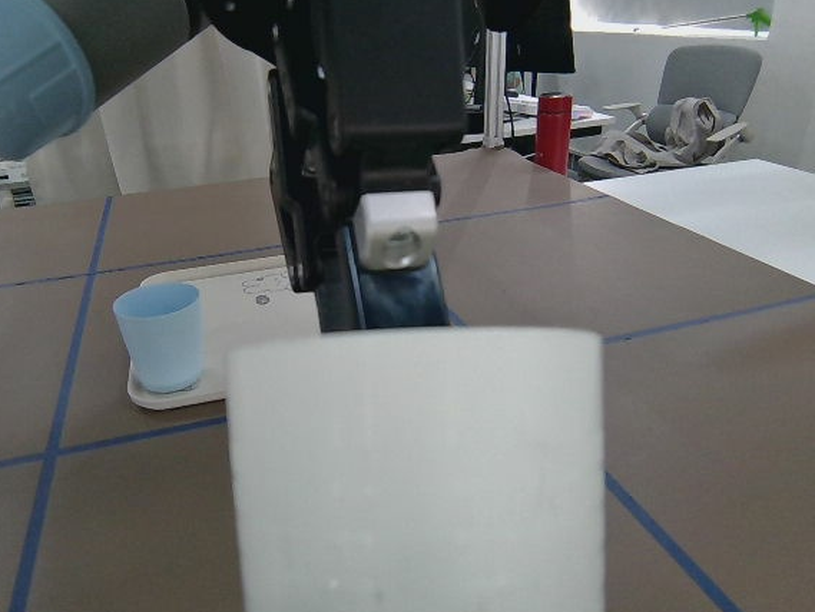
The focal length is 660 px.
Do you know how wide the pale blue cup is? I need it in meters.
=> around 0.067 meters
